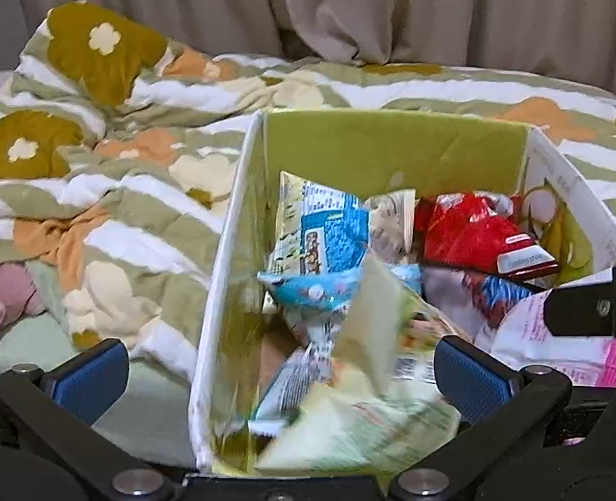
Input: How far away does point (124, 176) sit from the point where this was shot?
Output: 30.4 inches.
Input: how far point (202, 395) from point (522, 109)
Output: 43.5 inches.
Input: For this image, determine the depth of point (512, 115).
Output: 40.8 inches.
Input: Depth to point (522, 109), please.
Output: 41.2 inches.
